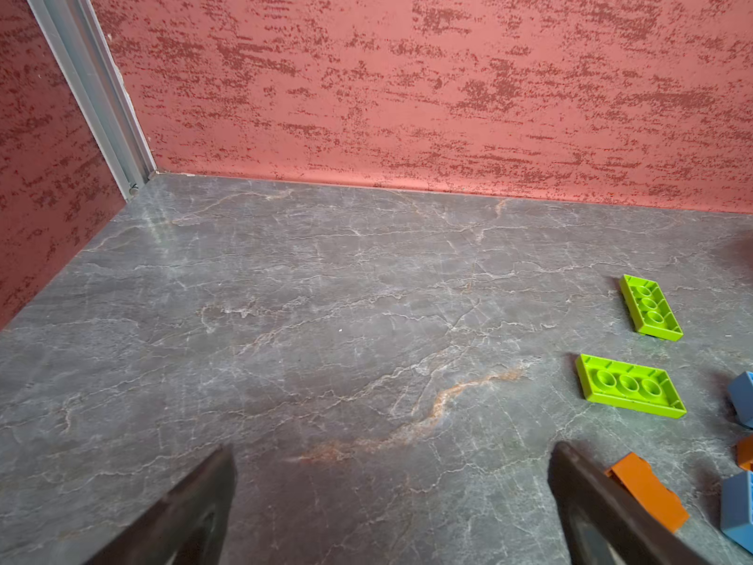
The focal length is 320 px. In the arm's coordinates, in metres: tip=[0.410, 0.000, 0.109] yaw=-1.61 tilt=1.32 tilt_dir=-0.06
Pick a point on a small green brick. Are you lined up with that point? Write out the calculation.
Small green brick: at (617, 383)
Going straight down, the gripper lands at: (371, 548)
Gap right in the picture ~ 0.176 m
Gap up in the picture ~ 0.090 m
Picture right, in the arm's axes = (cos(yaw), sin(yaw)) = (cos(-1.61), sin(-1.61)) = (-0.039, -0.999)
Picture up, in the arm's axes = (-sin(yaw), cos(yaw)) = (0.999, -0.039)
Move = gap right * picture right + gap up * picture up = 0.176 * (-0.039, -0.999) + 0.090 * (0.999, -0.039) = (0.083, -0.179) m
Goal = tip + move = (0.410, 0.000) + (0.083, -0.179) = (0.493, -0.179) m
Length of the move = sqrt(0.083**2 + (-0.179)**2) = 0.197 m
Lined up (within 0.02 m)? 0.197 >= 0.02, so no
